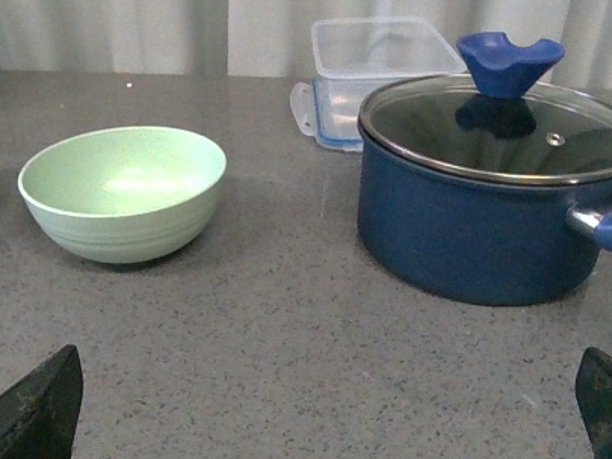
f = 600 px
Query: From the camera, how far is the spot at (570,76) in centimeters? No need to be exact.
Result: Roughly 77 cm from the viewpoint.
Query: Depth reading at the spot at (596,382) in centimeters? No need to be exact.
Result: Approximately 10 cm.
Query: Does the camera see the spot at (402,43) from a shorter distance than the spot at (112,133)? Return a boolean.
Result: False
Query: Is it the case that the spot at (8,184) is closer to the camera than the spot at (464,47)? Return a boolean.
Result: False
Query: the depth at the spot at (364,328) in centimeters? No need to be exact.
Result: Roughly 34 cm from the viewpoint.
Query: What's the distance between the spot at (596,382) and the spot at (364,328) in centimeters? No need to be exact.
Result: Somewhere around 25 cm.
